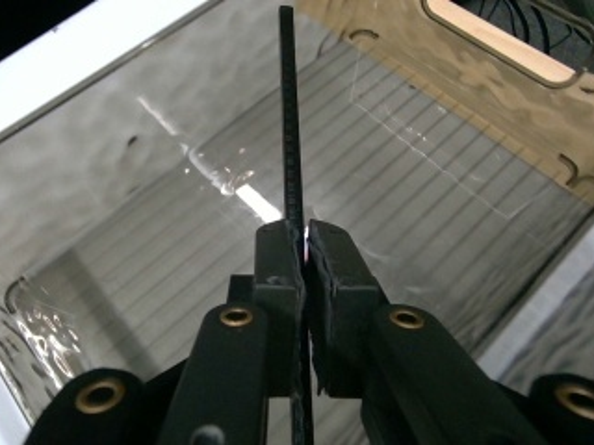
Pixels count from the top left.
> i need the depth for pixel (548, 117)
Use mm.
About 211 mm.
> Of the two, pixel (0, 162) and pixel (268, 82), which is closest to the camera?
Pixel (0, 162).
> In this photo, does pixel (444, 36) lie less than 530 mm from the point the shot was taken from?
Yes.
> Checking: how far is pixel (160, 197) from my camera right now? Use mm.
About 207 mm.
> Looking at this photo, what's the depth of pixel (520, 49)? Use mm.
About 205 mm.
